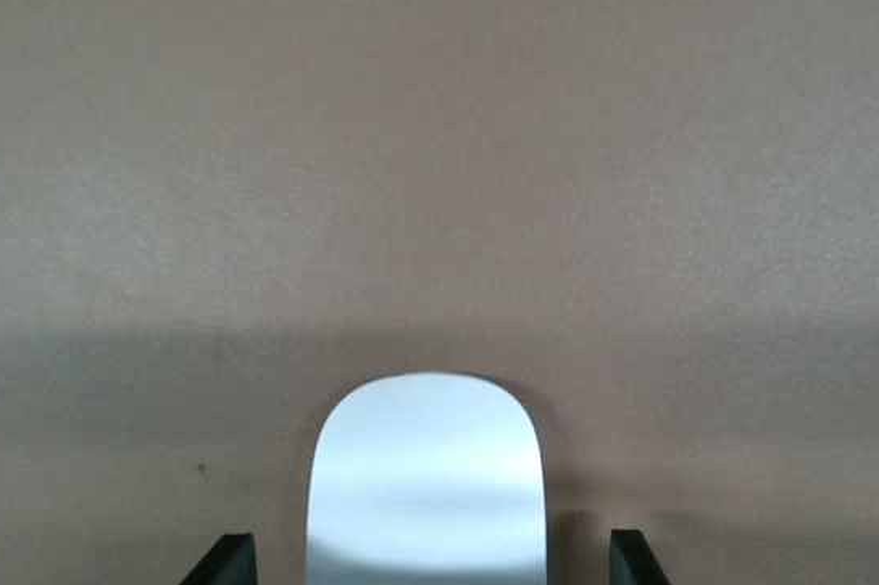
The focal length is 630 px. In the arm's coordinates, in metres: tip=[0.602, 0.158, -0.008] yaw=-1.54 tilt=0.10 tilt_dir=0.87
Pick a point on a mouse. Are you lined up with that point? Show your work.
Mouse: pixel (428, 531)
Going straight down, the gripper lands at: (435, 546)
Error right in the picture ~ 0.000 m
Error up in the picture ~ 0.009 m
Picture right, in the arm's axes = (cos(yaw), sin(yaw)) = (cos(-1.54), sin(-1.54)) = (0.031, -1.000)
Picture up, in the arm's axes = (-sin(yaw), cos(yaw)) = (1.000, 0.031)
Move = error right * picture right + error up * picture up = 0.000 * (0.031, -1.000) + 0.009 * (1.000, 0.031) = (0.009, 0.000) m
Target = tip + move = (0.602, 0.158) + (0.009, 0.000) = (0.611, 0.158) m
Length of the move = sqrt(0.009**2 + 0.000**2) = 0.009 m
Lined up (within 0.02 m)? 0.009 < 0.02, so yes
